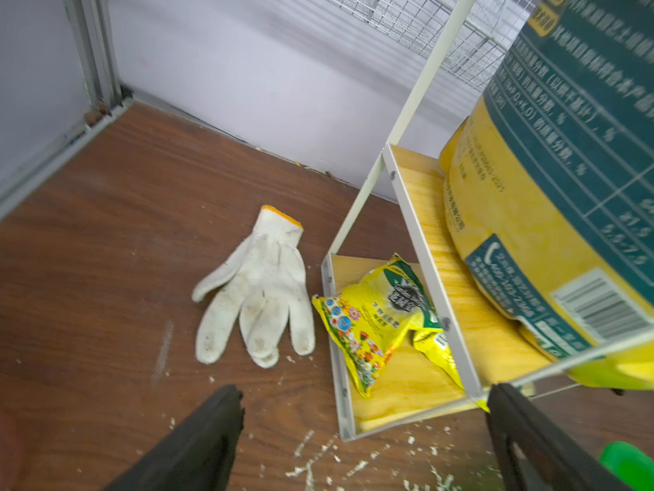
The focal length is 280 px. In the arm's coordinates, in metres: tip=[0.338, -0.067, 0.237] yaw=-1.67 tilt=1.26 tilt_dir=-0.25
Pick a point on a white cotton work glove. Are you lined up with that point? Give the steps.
White cotton work glove: at (263, 292)
Going straight down, the gripper lands at: (252, 472)
Error right in the image ≈ -0.032 m (measured in the arm's xy plane; from this camera angle, the point appears right of the landing spot)
Error up in the image ≈ 0.153 m
Image right, in the arm's axes = (cos(yaw), sin(yaw)) = (cos(-1.67), sin(-1.67)) = (-0.099, -0.995)
Image up, in the arm's axes = (-sin(yaw), cos(yaw)) = (0.995, -0.099)
Move = error right × image right + error up × image up = -0.032 × (-0.099, -0.995) + 0.153 × (0.995, -0.099) = (0.155, 0.017) m
Goal = tip + move = (0.338, -0.067) + (0.155, 0.017) = (0.493, -0.050) m
Length of the move = √(0.155² + 0.017²) = 0.156 m
Lined up (within 0.02 m)? 0.156 ≥ 0.02, so no
